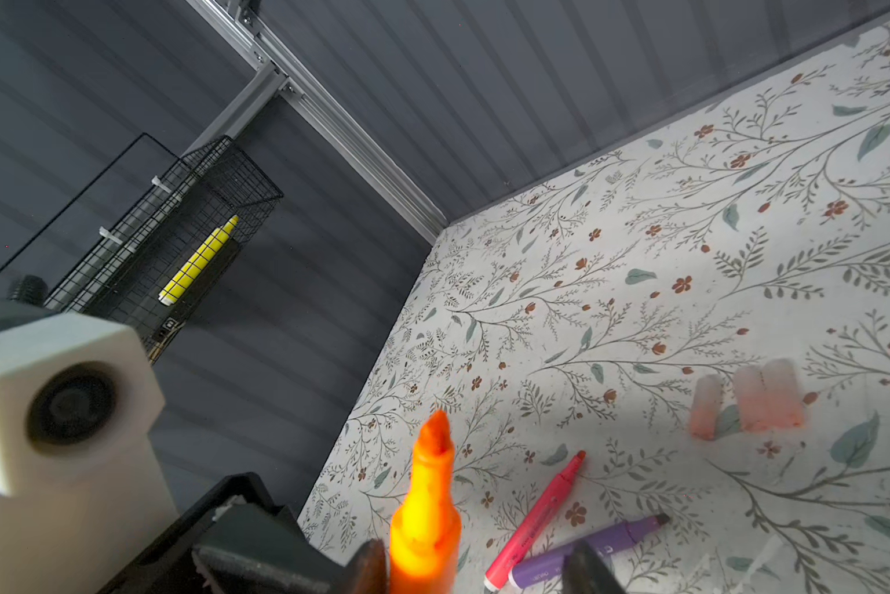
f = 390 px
<question>Measured from the gripper's fingertips, which is farther: the purple pen at (618, 538) or the orange pen at (425, 535)?</question>
<answer>purple pen</answer>
<question>In the image, does the gripper appear to the left of the pink pen at (560, 486)?</question>
<answer>yes</answer>
<question>Moving the gripper 0.3 m ahead, are its fingertips carried past the pink pen at (560, 486)?</question>
<answer>yes</answer>
